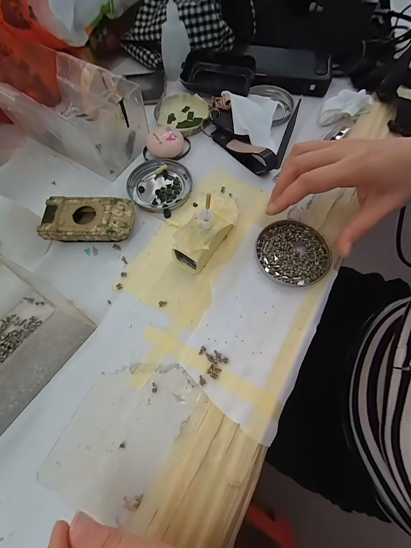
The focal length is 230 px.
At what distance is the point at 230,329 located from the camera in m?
0.229

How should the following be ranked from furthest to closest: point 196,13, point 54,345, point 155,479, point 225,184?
point 196,13, point 225,184, point 54,345, point 155,479

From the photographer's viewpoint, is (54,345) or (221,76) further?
(221,76)

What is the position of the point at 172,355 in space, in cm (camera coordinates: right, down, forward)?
(-3.2, 7.7, 22.1)

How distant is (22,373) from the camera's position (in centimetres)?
20.4

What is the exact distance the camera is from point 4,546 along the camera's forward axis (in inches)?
6.82

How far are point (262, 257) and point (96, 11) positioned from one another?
39.8 centimetres

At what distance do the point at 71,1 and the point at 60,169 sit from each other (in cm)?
20.2

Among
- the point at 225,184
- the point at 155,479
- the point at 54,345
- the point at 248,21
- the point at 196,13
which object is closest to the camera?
the point at 155,479

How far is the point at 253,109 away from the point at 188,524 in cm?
45.3

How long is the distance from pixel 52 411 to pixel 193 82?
1.519ft

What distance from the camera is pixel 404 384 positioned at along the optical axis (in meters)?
0.198

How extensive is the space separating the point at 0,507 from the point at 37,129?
1.391 ft

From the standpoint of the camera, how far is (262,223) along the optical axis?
0.272 m

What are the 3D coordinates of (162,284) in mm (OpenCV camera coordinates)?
(-46, 11, 247)

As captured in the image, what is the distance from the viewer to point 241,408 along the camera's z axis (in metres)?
0.201

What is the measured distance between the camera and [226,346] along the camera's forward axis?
0.733ft

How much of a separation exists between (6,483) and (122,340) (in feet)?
0.448

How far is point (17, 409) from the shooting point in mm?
196

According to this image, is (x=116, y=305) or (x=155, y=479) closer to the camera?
(x=155, y=479)

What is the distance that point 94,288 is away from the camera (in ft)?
0.806

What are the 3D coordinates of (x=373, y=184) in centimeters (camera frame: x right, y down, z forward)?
(14.5, -7.8, 20.0)

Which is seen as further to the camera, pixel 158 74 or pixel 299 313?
pixel 158 74
